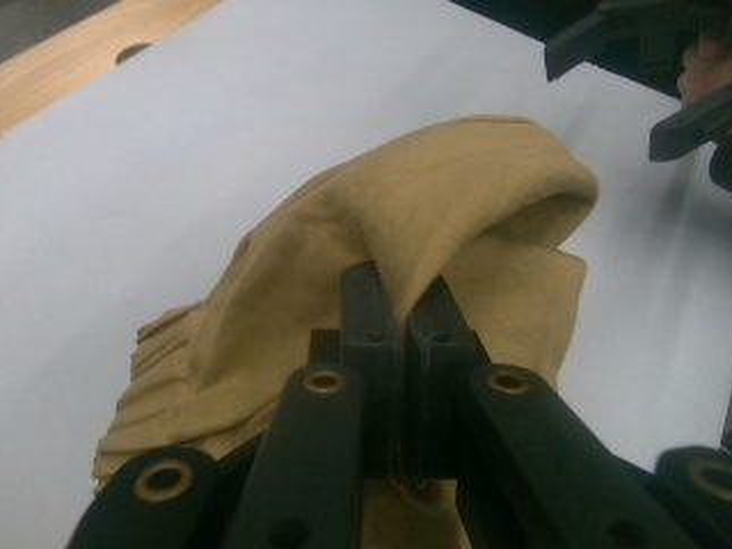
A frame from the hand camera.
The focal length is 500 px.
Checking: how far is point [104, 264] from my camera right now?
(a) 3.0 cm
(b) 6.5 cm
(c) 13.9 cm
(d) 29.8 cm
(d) 29.8 cm
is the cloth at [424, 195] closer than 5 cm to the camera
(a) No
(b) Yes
(a) No
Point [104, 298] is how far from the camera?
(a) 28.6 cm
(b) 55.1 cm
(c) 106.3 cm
(a) 28.6 cm
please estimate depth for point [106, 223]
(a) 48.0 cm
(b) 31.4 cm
(b) 31.4 cm
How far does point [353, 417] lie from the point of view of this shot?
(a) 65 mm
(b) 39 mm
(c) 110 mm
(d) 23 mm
(a) 65 mm
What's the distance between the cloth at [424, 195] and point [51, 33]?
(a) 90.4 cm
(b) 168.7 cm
(b) 168.7 cm
